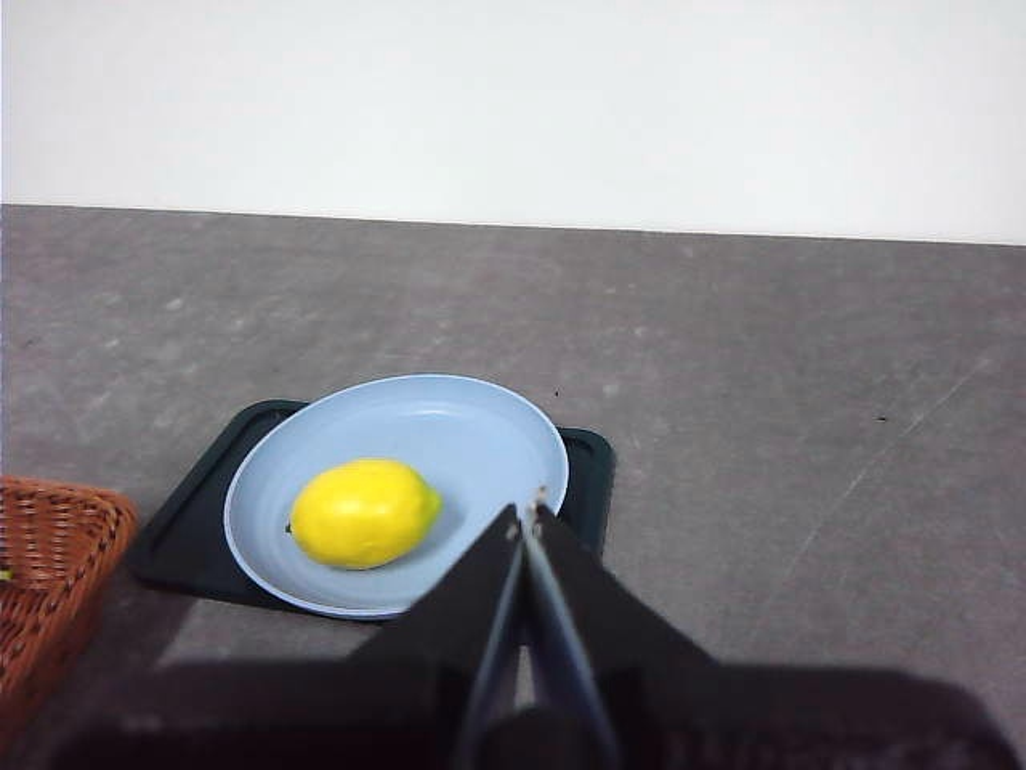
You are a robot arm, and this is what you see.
I'd like to know the width of the lemon at 363,510. (Unit: mm) Answer: 74
What depth would a depth sensor at the camera report for the plate at 449,425, in mm? Answer: 496
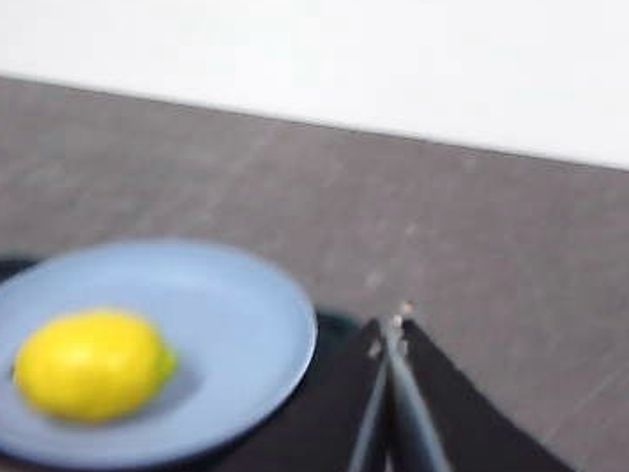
What depth would a depth sensor at the camera report for the lemon at 94,365, in mm? Answer: 403
